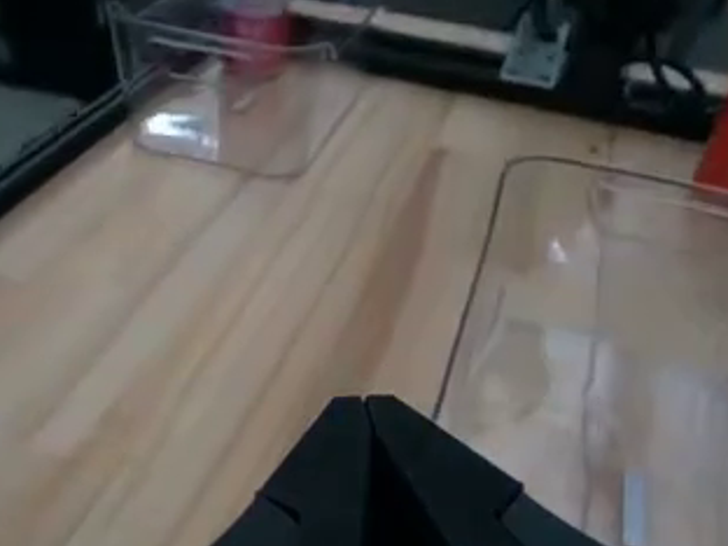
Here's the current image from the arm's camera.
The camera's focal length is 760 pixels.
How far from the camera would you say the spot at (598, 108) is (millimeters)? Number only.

717

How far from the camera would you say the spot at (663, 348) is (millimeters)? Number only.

470

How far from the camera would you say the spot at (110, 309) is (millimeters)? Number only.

438

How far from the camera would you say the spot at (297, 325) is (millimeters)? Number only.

448

